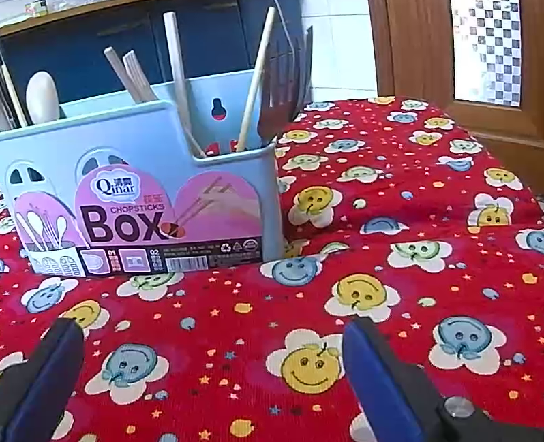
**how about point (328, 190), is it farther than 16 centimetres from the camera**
Yes

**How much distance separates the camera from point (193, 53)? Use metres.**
1.086 metres

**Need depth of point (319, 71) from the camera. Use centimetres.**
161.8 centimetres

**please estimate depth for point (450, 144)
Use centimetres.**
37.9 centimetres

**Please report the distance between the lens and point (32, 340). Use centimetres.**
20.7 centimetres

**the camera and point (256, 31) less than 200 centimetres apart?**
Yes

